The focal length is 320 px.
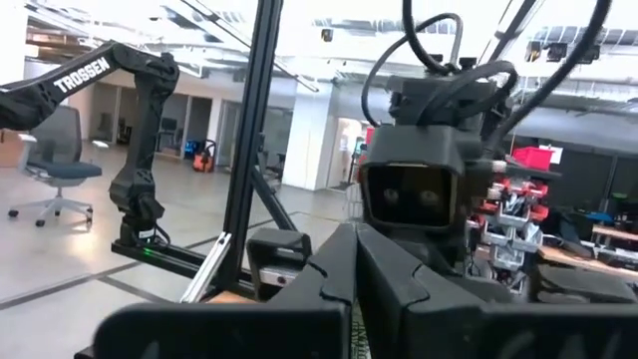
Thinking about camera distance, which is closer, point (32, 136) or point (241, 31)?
point (32, 136)

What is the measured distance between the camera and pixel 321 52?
4.445m

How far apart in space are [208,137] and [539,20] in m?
4.527

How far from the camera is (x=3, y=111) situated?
486 millimetres

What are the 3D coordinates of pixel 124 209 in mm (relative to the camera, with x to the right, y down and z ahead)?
(-398, 58, 646)

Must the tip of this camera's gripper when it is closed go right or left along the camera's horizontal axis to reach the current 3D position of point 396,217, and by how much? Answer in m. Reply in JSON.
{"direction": "right", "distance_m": 0.031}

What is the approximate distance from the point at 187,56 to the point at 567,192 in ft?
17.372

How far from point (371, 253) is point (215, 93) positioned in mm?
5426

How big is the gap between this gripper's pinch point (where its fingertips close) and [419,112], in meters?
0.126

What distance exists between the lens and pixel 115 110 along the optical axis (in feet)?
15.904

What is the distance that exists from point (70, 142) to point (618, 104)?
258.55 inches

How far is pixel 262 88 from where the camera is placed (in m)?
0.559

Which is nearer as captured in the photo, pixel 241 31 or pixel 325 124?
pixel 241 31

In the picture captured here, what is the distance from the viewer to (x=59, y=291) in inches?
76.47

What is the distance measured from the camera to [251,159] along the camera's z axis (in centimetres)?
56.0

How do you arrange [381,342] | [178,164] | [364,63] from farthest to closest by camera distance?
[178,164]
[364,63]
[381,342]

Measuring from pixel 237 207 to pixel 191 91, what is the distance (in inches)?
199.68

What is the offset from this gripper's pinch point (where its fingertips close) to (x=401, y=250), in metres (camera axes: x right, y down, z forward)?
(0.010, -0.001, -0.026)

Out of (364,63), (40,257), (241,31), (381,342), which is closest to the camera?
(381,342)

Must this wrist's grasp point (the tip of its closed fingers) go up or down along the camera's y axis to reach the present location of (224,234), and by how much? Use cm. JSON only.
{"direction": "down", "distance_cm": 7.7}

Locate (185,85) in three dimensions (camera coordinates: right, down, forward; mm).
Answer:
(-2126, -1510, 5040)

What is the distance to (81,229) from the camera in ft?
9.817

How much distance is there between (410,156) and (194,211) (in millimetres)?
3992

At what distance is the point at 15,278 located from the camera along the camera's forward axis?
2002 mm

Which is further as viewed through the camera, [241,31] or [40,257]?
[241,31]

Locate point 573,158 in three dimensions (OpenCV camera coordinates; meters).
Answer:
(2.634, -0.242, 3.321)

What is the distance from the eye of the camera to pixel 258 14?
552 mm
